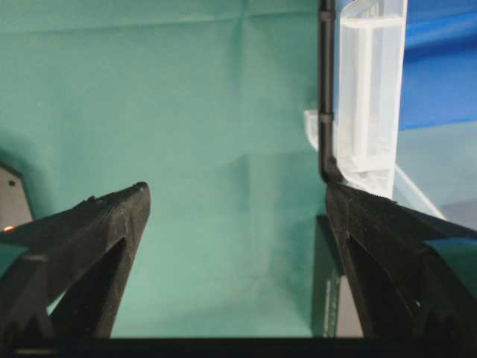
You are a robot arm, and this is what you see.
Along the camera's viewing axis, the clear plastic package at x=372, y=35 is 21.0 cm out.
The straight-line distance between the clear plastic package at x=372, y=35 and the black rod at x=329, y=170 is 11.1 cm.
